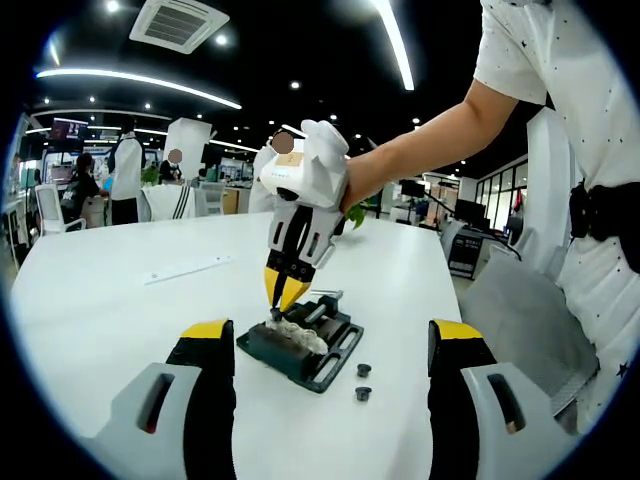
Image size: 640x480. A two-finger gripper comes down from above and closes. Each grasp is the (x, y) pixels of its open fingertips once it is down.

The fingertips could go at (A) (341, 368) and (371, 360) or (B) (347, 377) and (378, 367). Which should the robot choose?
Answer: B

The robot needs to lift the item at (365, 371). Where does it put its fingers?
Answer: [[347, 367], [377, 376]]

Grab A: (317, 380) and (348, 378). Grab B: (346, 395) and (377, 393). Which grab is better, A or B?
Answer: B

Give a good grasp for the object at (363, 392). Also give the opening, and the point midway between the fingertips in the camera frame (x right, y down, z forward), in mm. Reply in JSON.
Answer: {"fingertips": [[345, 395], [377, 394]], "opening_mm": 38, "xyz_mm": [40, 188, 187]}

